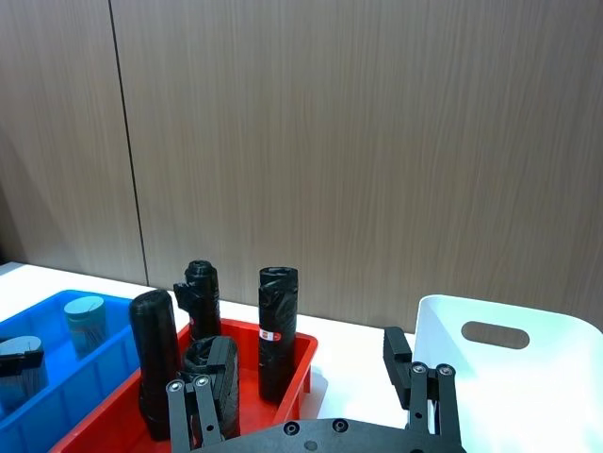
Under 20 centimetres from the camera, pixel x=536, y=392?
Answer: No
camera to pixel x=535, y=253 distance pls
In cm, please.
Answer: About 50.5 centimetres
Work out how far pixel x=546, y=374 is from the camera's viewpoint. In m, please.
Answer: About 0.450 metres
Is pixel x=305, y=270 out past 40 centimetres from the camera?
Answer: Yes
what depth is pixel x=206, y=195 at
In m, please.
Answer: About 0.638 metres
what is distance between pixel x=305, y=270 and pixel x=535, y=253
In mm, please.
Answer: About 337 millimetres
